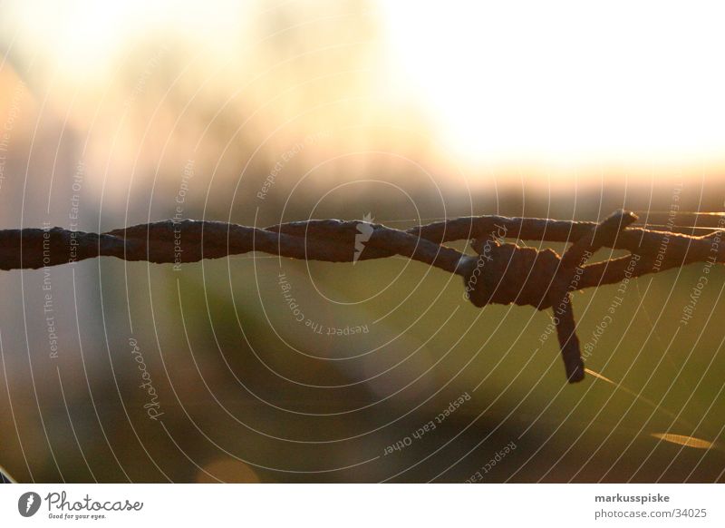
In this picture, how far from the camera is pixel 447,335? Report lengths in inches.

5.1 in

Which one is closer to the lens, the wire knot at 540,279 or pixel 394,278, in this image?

the wire knot at 540,279

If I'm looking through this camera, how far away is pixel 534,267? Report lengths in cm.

10.4 cm

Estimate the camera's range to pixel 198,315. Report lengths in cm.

13.9 cm

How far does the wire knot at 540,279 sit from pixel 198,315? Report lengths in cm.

5.2 cm

